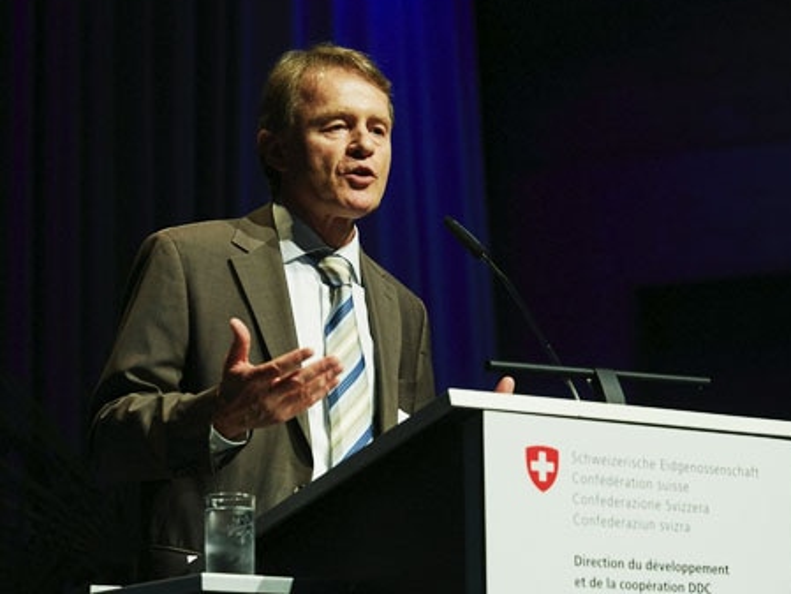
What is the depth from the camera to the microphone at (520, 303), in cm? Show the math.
Opposite edges: (447, 216), (580, 396)
Physical span parallel to the image plane ≈ 35.5 cm
Span in the image = sqrt((580 - 447)^2 + (396 - 216)^2) = 224 px
Focal length ≈ 3410 px
Depth = focal length * physical span / span in the image = 3410 * 35.5 / 224 = 540.4 cm
